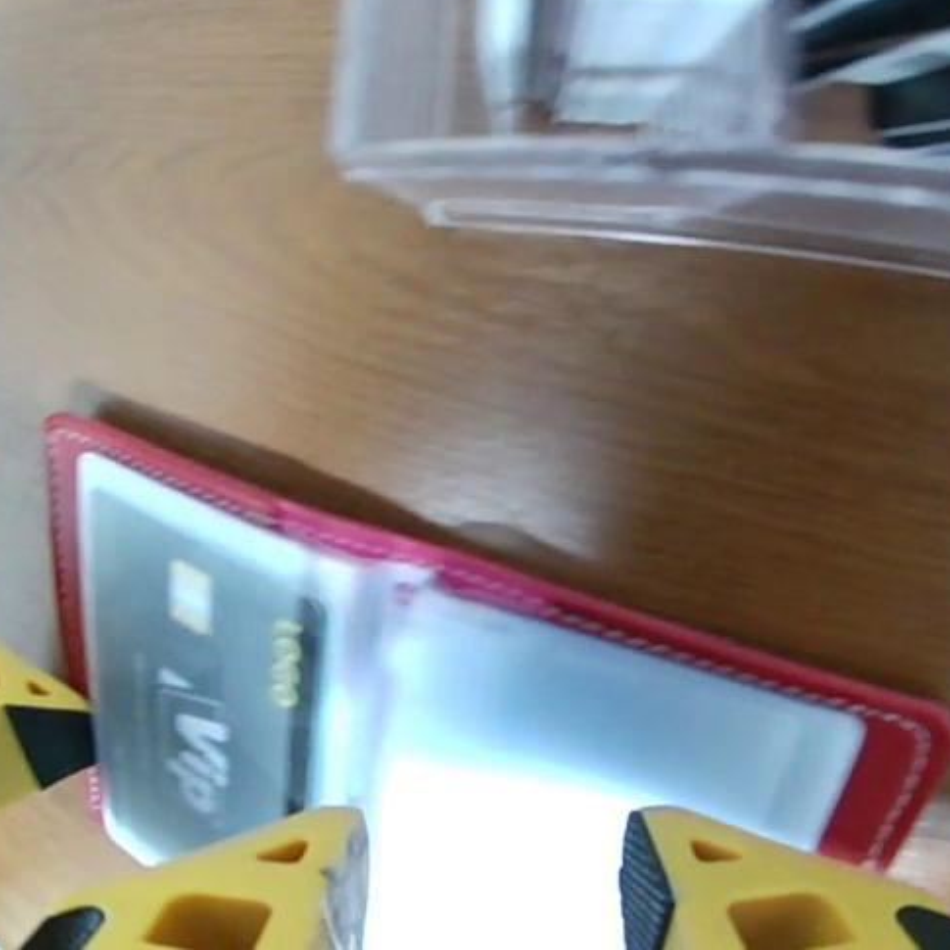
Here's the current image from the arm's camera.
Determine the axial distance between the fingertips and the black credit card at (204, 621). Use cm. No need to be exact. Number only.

4

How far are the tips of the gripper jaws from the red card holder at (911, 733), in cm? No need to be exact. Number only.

5

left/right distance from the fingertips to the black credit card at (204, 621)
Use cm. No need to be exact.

left: 6

